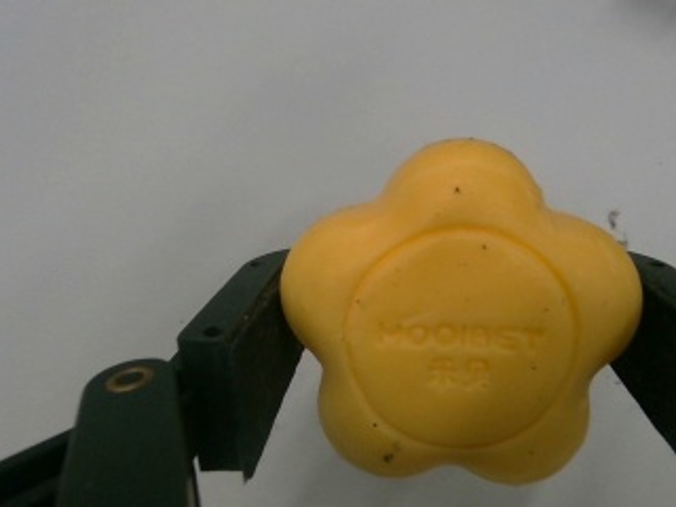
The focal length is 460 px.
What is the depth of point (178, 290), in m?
0.153
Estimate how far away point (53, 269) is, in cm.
15.7
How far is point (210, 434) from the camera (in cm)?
6.8
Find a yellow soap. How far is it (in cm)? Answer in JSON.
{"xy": [461, 292], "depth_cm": 6.8}
